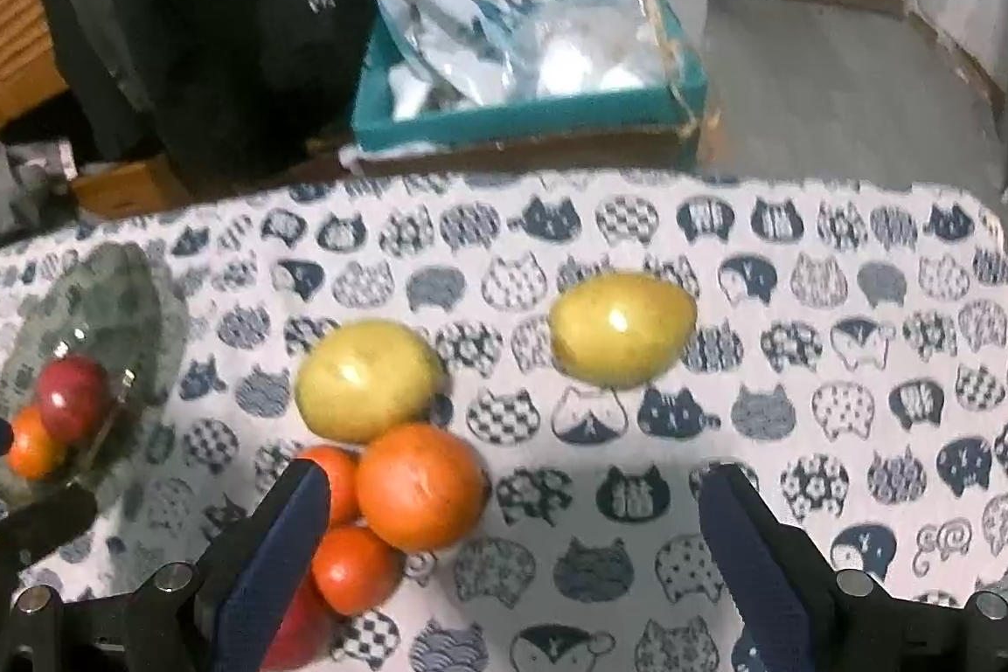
Is the x-value of the dark red apple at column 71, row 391 larger than that of the yellow lemon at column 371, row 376 in the image?
no
Which sits closer to the frame's left border: the yellow lemon or the dark red apple?
the dark red apple
